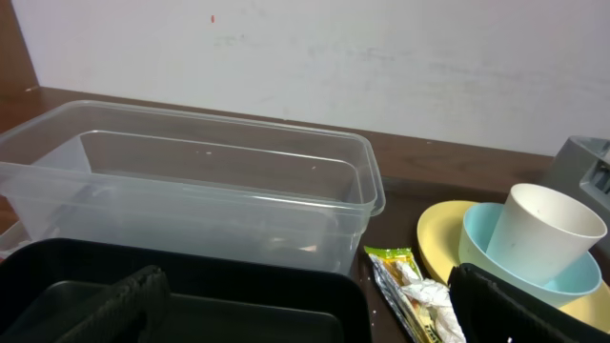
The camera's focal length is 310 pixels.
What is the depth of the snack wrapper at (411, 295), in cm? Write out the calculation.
Physical size ≈ 4.4 cm
Endpoints: (392, 308), (435, 281)
Size in the image = √((435 − 392)² + (308 − 281)²) = 51 px
Distance from the camera = focal length × physical size / size in the image = 310 × 4.4 / 51 = 26.7 cm
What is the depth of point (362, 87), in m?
0.570
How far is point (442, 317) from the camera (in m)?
0.246
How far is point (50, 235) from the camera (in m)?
0.267
